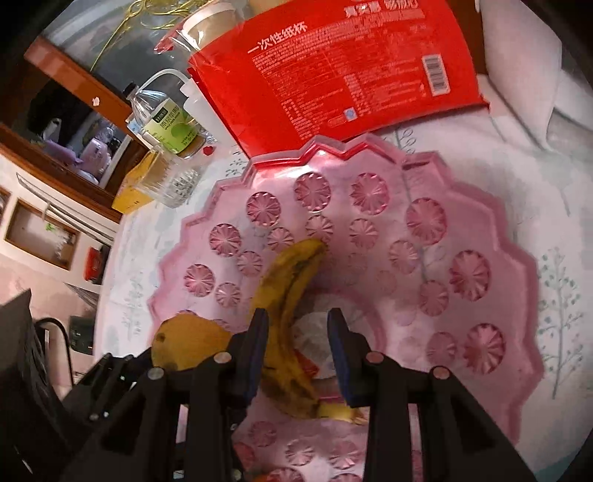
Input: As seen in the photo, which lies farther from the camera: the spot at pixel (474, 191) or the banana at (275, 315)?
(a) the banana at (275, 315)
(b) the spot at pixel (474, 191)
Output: a
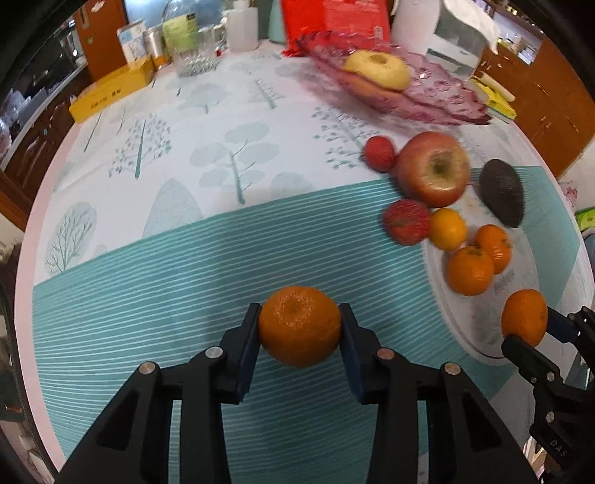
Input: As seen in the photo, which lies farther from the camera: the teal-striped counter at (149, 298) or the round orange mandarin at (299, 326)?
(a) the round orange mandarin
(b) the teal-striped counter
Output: b
